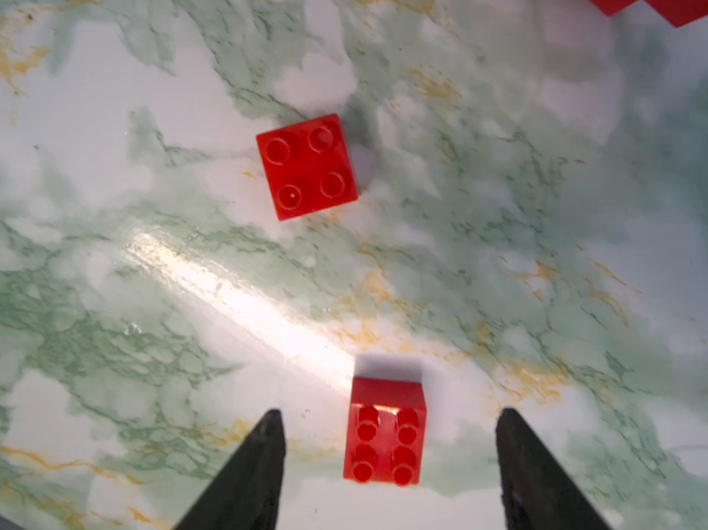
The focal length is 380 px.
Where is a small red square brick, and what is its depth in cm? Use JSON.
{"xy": [304, 152], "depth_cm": 14.5}
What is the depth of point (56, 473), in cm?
17.3
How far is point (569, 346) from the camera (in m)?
0.178
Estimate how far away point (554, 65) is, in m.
0.165
